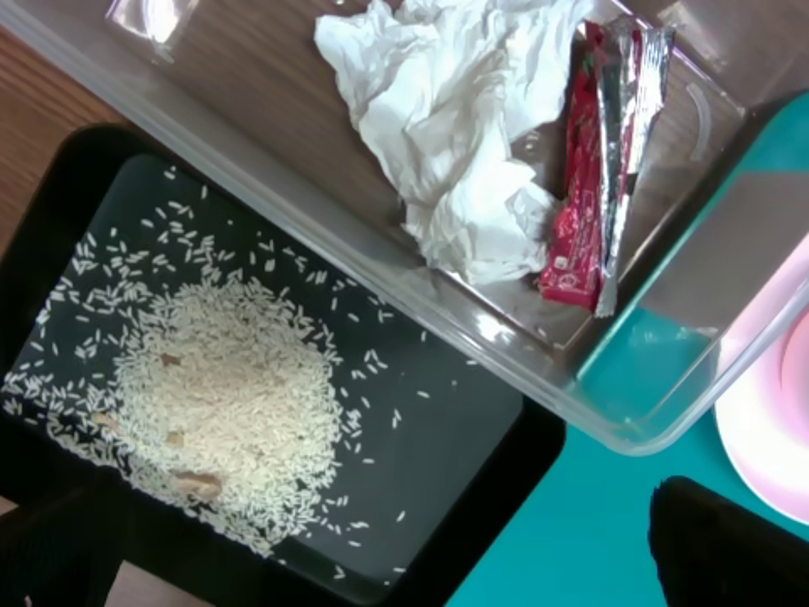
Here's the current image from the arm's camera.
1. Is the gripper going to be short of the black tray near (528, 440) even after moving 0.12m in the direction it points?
Yep
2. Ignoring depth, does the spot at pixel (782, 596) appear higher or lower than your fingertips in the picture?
The spot at pixel (782, 596) is lower in the picture.
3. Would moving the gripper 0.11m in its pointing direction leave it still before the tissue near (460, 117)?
Yep
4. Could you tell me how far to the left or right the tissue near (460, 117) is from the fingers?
0.030m to the right, roughly.
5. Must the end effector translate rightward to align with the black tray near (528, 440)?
Yep
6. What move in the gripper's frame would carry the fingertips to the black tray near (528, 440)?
The gripper should go 0.075m to the right, 0.128m down and 0.169m forward.
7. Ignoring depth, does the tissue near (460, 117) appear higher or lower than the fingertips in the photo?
In the photo, the tissue near (460, 117) appears higher than the fingertips.
